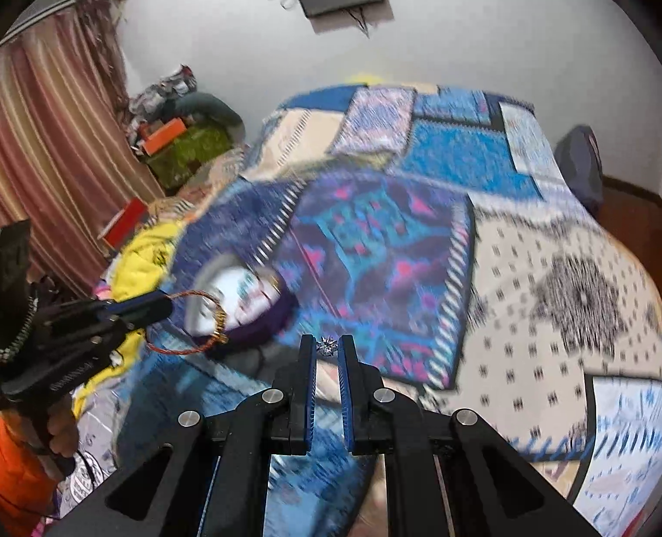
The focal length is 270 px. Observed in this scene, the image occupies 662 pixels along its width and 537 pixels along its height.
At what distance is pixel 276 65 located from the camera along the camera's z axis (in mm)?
1184

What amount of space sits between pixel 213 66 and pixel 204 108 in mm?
326

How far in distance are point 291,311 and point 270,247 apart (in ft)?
0.301

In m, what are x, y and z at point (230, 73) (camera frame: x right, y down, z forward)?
(-0.611, -1.233, 1.266)

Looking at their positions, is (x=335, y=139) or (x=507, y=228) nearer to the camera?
(x=507, y=228)

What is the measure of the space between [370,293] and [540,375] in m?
0.155

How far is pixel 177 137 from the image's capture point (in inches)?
49.93

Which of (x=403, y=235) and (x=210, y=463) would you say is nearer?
(x=210, y=463)

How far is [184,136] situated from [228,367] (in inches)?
63.85

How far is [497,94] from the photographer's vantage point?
49.9cm

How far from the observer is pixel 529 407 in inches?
4.15

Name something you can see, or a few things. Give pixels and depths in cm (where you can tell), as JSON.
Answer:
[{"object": "box", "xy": [252, 308], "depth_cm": 22.7}, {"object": "bracelet", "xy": [209, 321]}, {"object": "small sparkling silver jewel", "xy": [327, 347]}, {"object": "striped curtain", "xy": [49, 156]}]

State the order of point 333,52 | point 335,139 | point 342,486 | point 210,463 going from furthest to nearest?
point 333,52, point 335,139, point 342,486, point 210,463

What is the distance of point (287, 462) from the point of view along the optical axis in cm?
14.5

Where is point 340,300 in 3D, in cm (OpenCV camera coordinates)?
(0.9, 2.9, 24.0)

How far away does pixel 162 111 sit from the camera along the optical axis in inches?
46.30

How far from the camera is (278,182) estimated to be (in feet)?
1.201

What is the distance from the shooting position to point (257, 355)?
21.7 centimetres
